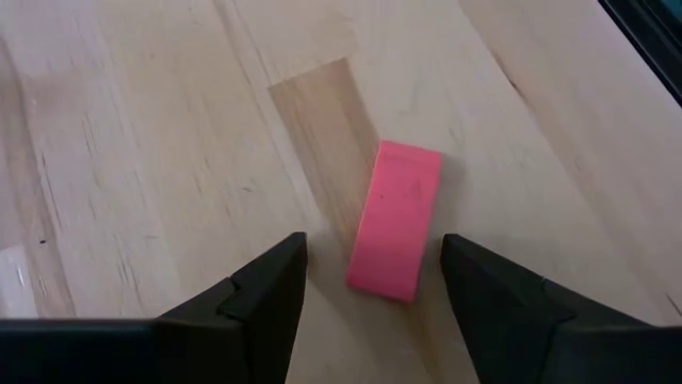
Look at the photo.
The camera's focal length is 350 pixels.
In mm, what is the displacement from the camera's optical center to the pink eraser? Use the axes x right, y down, z forward. 16, 8, 105
